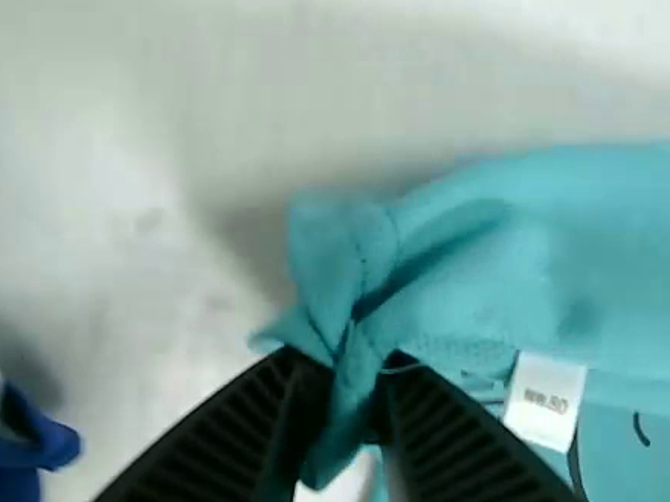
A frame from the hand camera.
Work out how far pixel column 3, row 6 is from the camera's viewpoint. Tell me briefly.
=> About 18.6 cm from the camera.
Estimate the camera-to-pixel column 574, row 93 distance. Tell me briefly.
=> It's about 18.7 cm away.
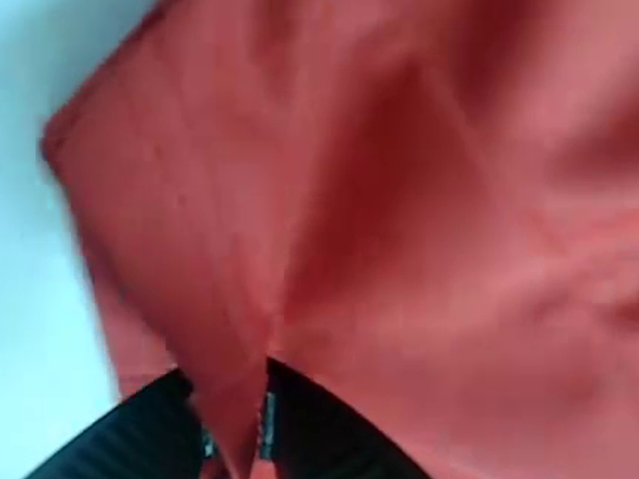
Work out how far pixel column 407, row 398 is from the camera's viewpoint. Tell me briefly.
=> About 14.5 cm from the camera.
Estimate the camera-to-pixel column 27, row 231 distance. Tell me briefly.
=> It's about 12.2 cm away.
